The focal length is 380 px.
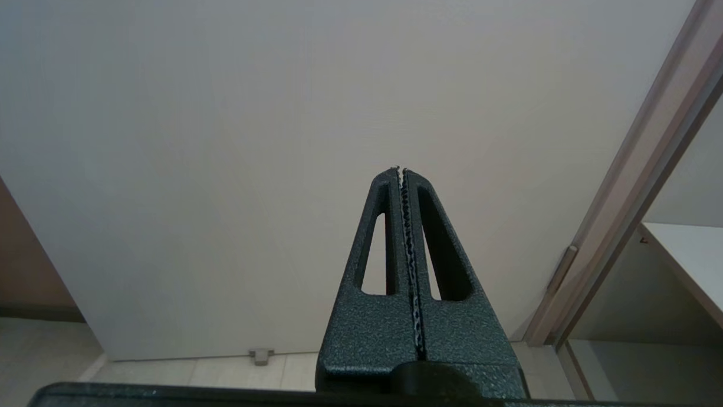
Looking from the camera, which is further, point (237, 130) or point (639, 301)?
point (639, 301)

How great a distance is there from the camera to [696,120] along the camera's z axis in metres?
0.51

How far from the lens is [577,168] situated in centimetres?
59.4

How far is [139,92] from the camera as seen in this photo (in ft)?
1.57

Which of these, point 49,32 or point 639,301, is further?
point 639,301

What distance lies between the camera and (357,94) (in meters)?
0.50

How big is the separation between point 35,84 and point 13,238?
0.47 metres

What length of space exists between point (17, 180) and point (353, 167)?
0.49 meters

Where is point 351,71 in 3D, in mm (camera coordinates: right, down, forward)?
(-14, -167, 479)

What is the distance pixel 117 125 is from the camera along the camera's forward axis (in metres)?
0.50

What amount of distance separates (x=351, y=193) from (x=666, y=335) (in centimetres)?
85.7

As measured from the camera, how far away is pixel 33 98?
47.4 cm

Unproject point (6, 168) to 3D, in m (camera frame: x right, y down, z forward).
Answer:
(-0.506, -0.049, 0.533)

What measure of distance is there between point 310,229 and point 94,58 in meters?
0.37

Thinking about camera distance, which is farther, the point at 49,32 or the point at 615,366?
the point at 615,366

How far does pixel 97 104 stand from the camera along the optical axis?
48.3 centimetres

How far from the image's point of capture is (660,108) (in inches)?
20.47

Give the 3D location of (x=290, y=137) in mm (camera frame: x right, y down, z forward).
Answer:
(-101, -92, 531)

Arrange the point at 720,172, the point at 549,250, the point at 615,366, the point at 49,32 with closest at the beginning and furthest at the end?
the point at 49,32
the point at 720,172
the point at 549,250
the point at 615,366

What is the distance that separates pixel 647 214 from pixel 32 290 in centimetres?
125.6

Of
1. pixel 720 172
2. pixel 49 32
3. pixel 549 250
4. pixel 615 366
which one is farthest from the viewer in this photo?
pixel 615 366

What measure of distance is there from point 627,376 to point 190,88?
104.4 centimetres

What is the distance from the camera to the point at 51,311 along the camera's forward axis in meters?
0.87
